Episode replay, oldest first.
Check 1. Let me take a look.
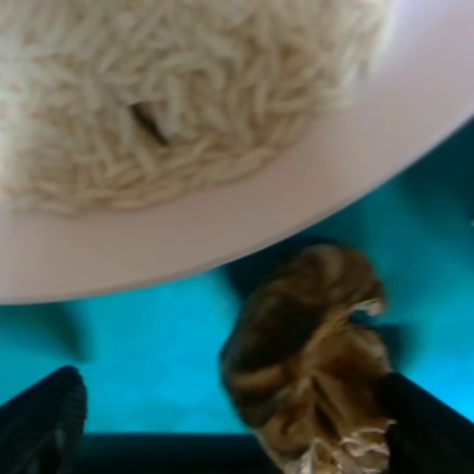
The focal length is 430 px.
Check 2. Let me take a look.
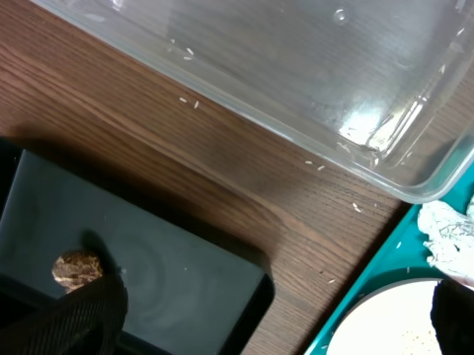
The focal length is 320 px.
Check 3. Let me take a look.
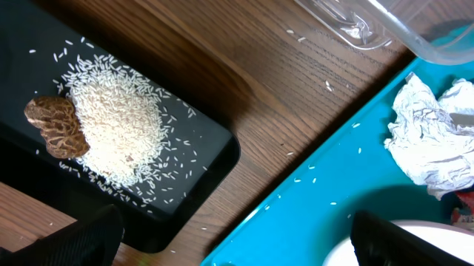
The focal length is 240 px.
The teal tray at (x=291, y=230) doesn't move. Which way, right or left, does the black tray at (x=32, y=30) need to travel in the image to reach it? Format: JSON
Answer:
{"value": "right"}
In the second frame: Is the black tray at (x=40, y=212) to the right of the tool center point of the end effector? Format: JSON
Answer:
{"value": false}
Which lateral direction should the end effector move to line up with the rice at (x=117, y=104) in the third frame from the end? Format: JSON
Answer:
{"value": "left"}
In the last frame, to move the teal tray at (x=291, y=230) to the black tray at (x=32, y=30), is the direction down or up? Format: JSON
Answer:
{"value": "up"}
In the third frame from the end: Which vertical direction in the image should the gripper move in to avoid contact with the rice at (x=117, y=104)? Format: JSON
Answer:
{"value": "down"}
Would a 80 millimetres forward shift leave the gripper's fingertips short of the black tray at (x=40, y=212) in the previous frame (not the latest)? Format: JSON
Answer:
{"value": true}
